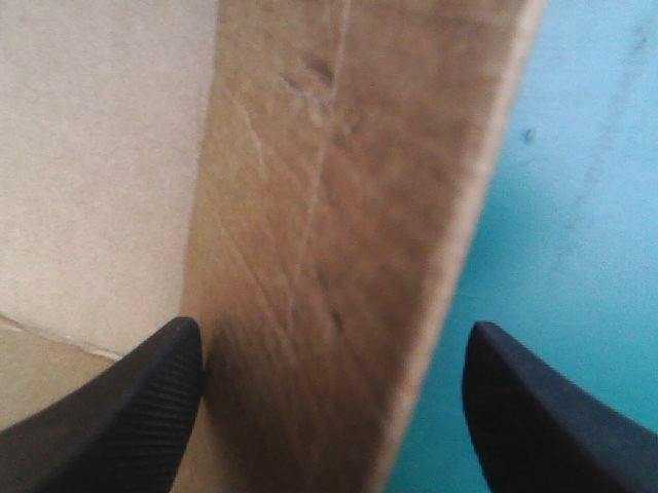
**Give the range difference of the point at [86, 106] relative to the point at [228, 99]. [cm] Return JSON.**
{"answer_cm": 2.5}

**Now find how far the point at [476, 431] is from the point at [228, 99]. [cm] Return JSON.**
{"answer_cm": 10.2}

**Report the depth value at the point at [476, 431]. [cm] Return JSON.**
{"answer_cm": 11.3}

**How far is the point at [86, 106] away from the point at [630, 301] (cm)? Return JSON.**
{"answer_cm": 18.0}

